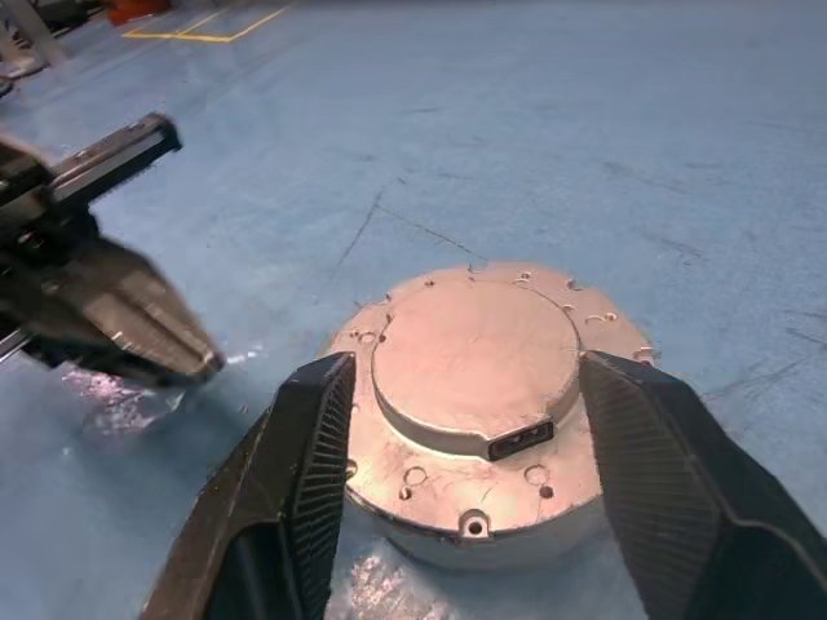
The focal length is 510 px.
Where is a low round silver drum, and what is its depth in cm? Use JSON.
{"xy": [472, 470], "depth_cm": 12.6}
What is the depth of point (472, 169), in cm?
29.6
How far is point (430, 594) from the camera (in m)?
0.148
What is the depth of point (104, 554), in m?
0.180
